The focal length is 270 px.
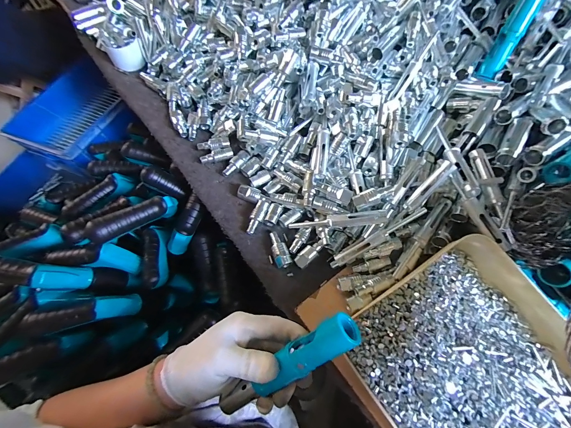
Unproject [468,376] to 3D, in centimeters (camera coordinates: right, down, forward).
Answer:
(20.1, 17.8, 29.7)

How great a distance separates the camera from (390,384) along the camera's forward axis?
287mm

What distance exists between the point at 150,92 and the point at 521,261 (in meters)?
0.63

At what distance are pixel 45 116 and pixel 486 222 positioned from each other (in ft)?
3.79

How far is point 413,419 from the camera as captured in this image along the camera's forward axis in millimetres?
274

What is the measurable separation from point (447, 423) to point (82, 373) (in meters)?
0.50

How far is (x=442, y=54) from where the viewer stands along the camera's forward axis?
427 mm

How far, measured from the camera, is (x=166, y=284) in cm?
49.0

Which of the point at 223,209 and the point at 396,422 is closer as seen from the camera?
the point at 396,422

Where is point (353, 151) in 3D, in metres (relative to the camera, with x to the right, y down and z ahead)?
(0.101, -0.092, 0.400)

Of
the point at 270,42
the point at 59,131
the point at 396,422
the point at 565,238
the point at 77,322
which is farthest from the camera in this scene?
the point at 59,131

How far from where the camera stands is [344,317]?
236 mm

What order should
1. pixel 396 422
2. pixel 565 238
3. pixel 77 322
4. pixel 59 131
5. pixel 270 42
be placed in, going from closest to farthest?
pixel 396 422
pixel 565 238
pixel 77 322
pixel 270 42
pixel 59 131

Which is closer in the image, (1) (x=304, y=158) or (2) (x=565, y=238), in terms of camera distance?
(2) (x=565, y=238)

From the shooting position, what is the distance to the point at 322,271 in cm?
37.5

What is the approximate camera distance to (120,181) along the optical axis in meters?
0.51

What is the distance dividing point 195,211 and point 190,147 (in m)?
0.11

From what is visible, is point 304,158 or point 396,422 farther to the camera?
point 304,158

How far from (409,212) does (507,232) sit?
0.11 meters

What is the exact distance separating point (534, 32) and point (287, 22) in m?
0.39

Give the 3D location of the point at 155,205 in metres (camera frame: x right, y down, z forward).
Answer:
(-0.193, -0.012, 0.402)

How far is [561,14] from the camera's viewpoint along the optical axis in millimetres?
432

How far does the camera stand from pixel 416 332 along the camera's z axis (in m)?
0.30
